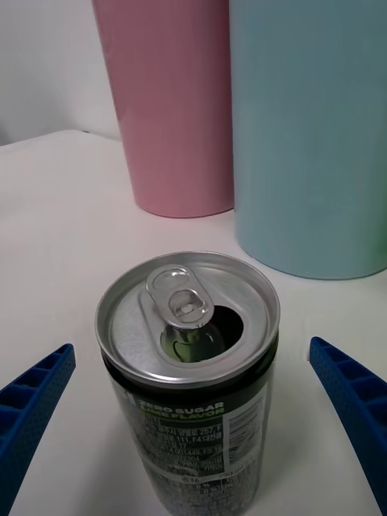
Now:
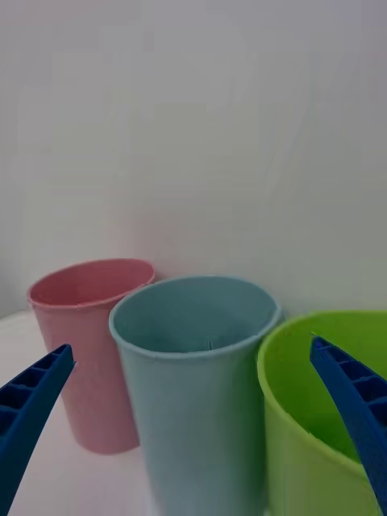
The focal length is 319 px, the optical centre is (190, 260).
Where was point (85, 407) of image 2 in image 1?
[157, 149]
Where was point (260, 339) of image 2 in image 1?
out of view
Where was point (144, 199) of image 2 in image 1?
out of view
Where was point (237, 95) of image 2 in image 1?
out of view
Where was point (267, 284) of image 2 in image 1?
out of view
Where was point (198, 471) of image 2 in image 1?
[340, 171]
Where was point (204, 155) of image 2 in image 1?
out of view
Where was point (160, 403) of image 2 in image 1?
[315, 21]
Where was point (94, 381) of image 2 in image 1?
[173, 102]
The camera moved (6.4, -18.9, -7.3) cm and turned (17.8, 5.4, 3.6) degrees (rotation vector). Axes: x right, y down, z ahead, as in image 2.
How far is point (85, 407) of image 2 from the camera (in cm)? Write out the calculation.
Same point in image 1: (157, 149)
Lens distortion: small
Corrected for the turn = (157, 149) rotated by (-17.8, -5.4, -3.6) degrees = (125, 255)
Shift in y = 255 − 407 = -152 px
Pixels from centre = 255 − 260 = -5 px
Depth = (focal length × move down − pixels from centre × move ahead) / shift = (319 × (-18.9) − (-5) × (-7.3)) / (-152) = (-6029.1 − 36.5) / (-152) = -6065.6 / (-152) = 39.9 cm
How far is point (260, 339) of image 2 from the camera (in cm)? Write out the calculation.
Same point in image 1: out of view, so can't triangulate
Depth by eye ≈ 24.8 cm
